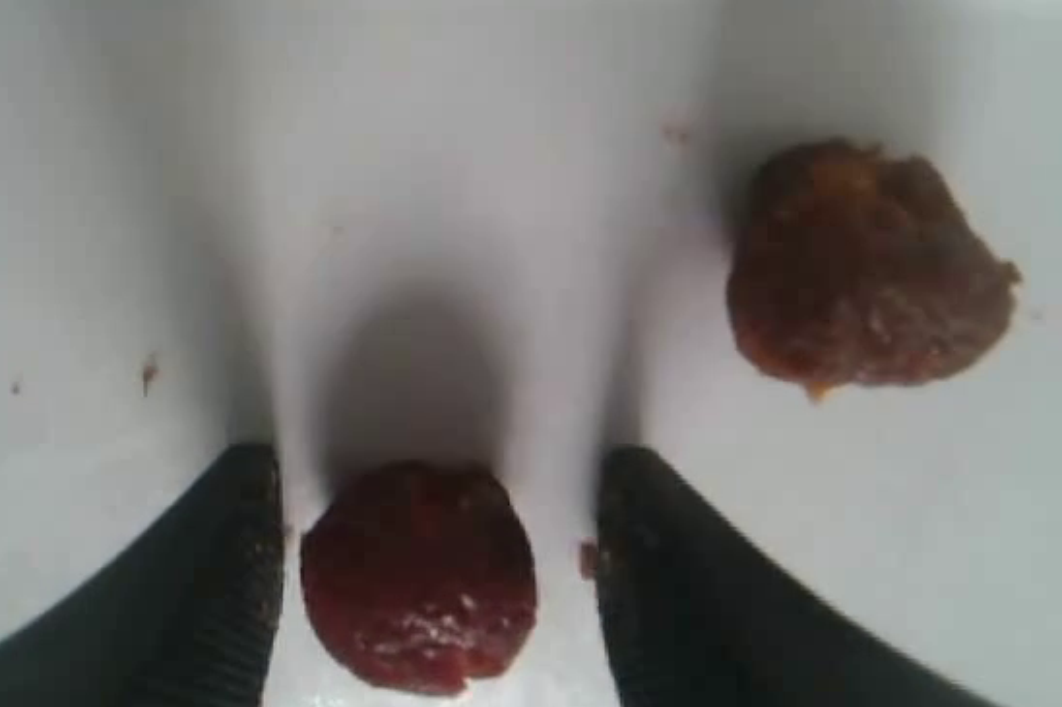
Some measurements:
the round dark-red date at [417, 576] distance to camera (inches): 4
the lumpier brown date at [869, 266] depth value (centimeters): 10
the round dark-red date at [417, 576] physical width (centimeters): 3
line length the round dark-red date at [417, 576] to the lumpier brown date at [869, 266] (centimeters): 6
